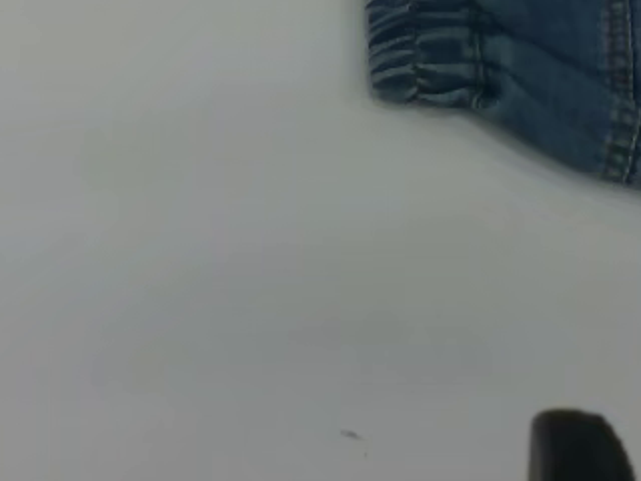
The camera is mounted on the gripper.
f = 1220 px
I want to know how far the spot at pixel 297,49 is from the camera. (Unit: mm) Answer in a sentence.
The spot at pixel 297,49 lies at roughly 460 millimetres from the camera.
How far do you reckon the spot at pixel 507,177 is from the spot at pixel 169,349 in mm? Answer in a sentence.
Measured in 3D, the distance from the spot at pixel 507,177 to the spot at pixel 169,349 is 132 millimetres.
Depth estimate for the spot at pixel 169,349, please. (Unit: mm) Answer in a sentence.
Along the camera's viewing axis, the spot at pixel 169,349 is 407 millimetres out.
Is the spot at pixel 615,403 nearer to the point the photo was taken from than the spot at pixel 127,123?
Yes
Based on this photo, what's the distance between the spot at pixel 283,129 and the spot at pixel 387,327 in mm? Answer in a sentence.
Measured point to point, the spot at pixel 283,129 and the spot at pixel 387,327 are 88 millimetres apart.
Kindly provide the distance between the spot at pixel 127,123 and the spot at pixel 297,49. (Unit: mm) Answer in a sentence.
Measured in 3D, the distance from the spot at pixel 127,123 to the spot at pixel 297,49 is 69 millimetres.
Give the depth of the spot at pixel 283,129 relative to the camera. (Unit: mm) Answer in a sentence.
From the lens, the spot at pixel 283,129 is about 446 millimetres away.
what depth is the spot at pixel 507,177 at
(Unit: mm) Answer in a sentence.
From the viewpoint of this photo, the spot at pixel 507,177 is 430 millimetres away.
